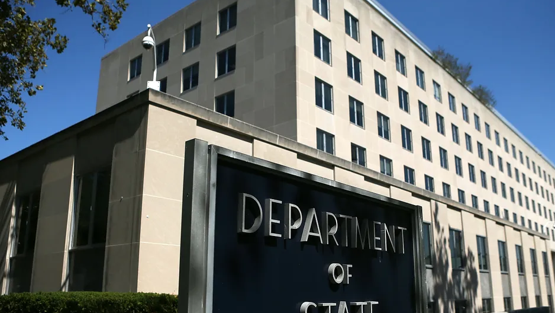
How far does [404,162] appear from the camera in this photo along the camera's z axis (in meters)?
36.4

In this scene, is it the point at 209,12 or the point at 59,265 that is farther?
the point at 209,12

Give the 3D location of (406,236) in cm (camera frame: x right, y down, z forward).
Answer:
(148, 92, 562)

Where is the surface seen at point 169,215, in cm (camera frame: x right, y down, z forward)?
(-297, 162, 1361)

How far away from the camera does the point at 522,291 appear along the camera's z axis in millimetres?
35662

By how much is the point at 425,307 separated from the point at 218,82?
27788mm

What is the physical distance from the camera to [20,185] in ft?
59.9

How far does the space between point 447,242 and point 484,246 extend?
20.1 feet

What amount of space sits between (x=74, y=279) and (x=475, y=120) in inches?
1833

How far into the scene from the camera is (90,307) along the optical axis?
9577 mm

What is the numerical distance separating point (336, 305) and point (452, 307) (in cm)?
2415

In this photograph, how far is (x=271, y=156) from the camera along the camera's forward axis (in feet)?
55.4

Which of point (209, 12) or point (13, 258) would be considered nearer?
point (13, 258)

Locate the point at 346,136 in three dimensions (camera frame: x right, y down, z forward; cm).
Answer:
(428, -123, 3051)

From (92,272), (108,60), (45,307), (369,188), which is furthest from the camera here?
(108,60)

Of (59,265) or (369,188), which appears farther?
(369,188)

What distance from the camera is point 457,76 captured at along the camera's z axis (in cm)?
6308

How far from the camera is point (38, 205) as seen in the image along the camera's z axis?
17.1 m

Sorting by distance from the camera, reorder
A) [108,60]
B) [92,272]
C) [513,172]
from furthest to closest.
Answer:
[513,172] → [108,60] → [92,272]

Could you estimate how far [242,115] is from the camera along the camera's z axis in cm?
2972

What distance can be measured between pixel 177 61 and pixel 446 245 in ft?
72.3

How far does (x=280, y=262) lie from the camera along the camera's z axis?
12.8ft

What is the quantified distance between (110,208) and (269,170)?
11.1 m
